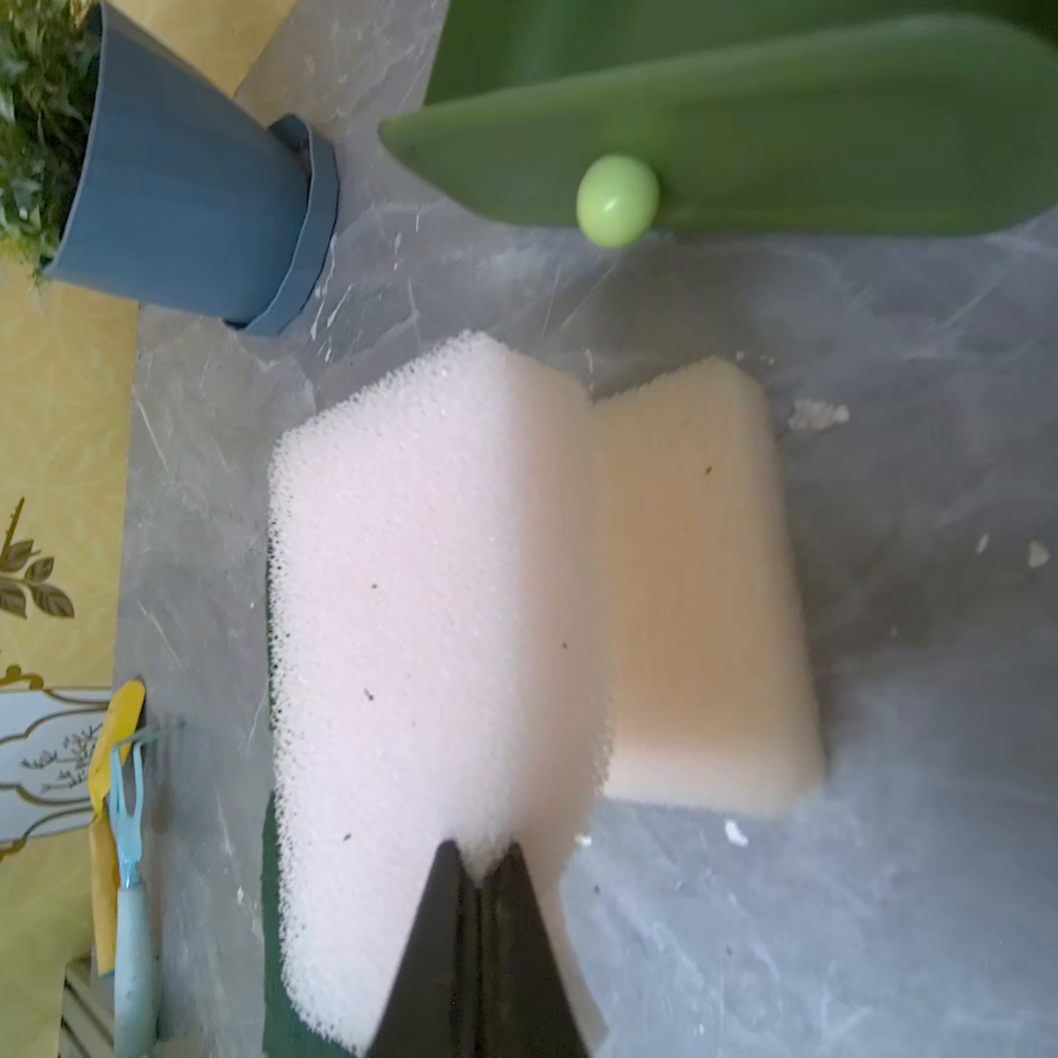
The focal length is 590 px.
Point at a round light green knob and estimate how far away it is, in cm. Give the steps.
Position in the image: (621, 185)
Opposite edges: (577, 201), (659, 201)
Span in pixels = 659 - 577 = 82 px
Real span: about 2.3 cm
Depth = focal length * real span / span in pixels = 590 * 2.3 / 82 = 16.5 cm
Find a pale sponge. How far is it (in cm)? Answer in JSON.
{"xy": [715, 729], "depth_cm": 15.5}
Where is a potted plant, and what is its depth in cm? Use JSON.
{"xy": [27, 112], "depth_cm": 29.3}
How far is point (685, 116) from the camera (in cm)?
13.6
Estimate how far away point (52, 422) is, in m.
0.594
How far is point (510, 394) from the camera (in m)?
0.104
